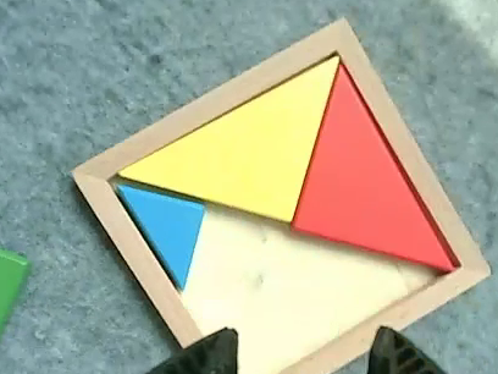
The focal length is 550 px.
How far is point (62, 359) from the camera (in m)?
0.213
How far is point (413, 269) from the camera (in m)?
0.224
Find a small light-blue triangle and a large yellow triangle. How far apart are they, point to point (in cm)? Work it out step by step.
Small light-blue triangle: at (165, 225), depth ≈ 20.8 cm
Large yellow triangle: at (238, 149), depth ≈ 20.9 cm
Difference in the image plane ≈ 4.0 cm
Depth difference = 20.9 - 20.8 = 0.1 cm
Distance = √(difference in the image plane² + depth difference²) = √(4.0² + 0.1²) = 4.0 cm
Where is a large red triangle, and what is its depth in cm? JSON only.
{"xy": [366, 185], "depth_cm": 21.5}
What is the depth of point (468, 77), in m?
0.225
